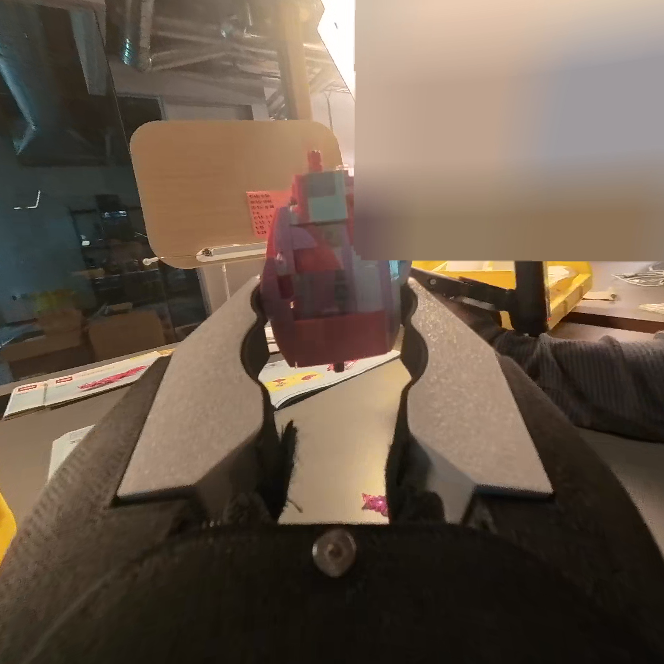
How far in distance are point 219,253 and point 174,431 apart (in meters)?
0.50

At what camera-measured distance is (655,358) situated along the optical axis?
25.4cm

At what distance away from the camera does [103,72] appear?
115.82 inches

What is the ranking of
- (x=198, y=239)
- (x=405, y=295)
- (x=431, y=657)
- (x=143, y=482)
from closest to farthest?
1. (x=431, y=657)
2. (x=143, y=482)
3. (x=405, y=295)
4. (x=198, y=239)

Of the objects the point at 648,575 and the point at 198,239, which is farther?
the point at 198,239

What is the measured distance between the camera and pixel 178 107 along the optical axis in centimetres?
364.4

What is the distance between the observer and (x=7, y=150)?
4.27 m

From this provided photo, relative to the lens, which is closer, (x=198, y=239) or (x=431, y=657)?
(x=431, y=657)

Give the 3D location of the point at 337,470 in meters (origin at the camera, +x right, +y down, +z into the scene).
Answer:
(0.004, 0.102, 0.267)

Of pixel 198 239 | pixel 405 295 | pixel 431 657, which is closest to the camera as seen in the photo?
pixel 431 657

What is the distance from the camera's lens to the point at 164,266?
421.7cm

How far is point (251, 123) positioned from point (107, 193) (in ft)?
16.04

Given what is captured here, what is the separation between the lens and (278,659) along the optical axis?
0.04m

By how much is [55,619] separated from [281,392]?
0.35m

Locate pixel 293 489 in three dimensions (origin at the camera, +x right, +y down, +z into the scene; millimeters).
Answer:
(-27, 110, 255)

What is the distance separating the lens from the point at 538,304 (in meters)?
0.31

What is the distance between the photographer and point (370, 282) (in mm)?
122

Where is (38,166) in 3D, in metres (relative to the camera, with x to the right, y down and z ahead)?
(-3.709, -2.124, 4.362)

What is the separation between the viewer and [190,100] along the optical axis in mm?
3618

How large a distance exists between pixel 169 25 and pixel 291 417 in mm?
3816

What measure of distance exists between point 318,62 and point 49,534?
13.879 ft

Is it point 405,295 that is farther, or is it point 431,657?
point 405,295

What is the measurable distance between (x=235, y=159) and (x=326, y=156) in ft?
0.53
